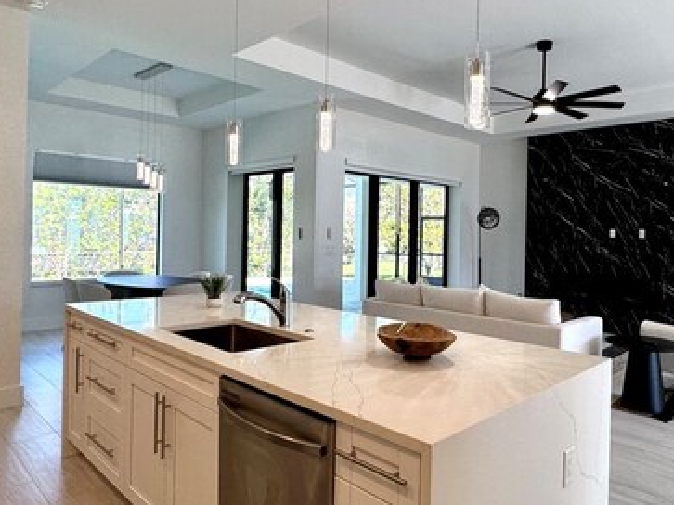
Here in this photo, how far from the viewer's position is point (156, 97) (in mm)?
7194

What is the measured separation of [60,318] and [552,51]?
21.5ft

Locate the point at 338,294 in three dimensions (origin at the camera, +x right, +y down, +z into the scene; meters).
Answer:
(0.07, 0.50, 6.53)

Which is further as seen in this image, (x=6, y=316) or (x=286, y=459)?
(x=6, y=316)

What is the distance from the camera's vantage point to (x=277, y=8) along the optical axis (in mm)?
3533

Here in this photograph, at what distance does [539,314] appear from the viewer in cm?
372

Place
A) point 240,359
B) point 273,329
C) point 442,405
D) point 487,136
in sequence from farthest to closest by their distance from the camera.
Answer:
1. point 487,136
2. point 273,329
3. point 240,359
4. point 442,405

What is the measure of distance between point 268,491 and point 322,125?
188 centimetres

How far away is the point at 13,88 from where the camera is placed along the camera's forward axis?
13.2 feet

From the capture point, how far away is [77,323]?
311 cm

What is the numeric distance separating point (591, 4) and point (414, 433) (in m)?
3.68

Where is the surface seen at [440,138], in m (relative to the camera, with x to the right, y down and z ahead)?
(1.59, -1.70, 7.67)

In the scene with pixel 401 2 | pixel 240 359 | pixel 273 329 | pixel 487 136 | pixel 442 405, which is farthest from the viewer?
pixel 487 136

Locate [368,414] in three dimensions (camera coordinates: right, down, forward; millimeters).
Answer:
(88, 400, 1323)

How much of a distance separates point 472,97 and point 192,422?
5.53 feet

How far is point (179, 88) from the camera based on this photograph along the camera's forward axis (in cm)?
683

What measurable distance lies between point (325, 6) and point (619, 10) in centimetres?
220

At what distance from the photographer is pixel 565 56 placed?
467 centimetres

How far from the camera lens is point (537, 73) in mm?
5264

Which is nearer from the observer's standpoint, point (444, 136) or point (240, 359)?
point (240, 359)

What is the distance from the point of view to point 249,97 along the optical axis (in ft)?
20.2

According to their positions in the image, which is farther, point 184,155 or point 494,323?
point 184,155

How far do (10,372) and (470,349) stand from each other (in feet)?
11.3
